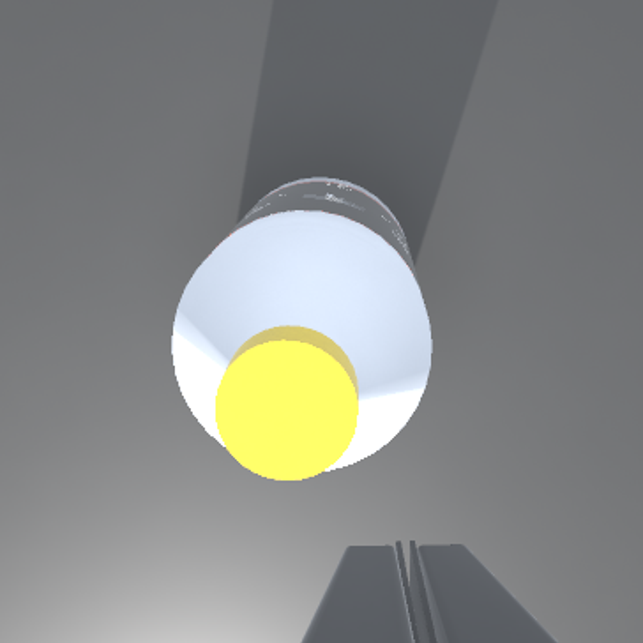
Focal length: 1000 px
> how much sideways and how much vertical for the gripper to target the bottle at (x=302, y=308)
1.4 centimeters left; 1.2 centimeters up
> Is the point at (x=506, y=407) right of the gripper or left of it?
(A) right
(B) left
(A) right
> From the fingertips, how far forward (along the gripper axis) is the bottle at (x=302, y=308)?
(A) 10.8 centimeters
(B) 17.0 centimeters
(A) 10.8 centimeters
> Along the gripper's forward direction, how far do the fingertips have left to the point at (x=506, y=407)?
(A) 24.8 centimeters
(B) 12.5 centimeters
(A) 24.8 centimeters
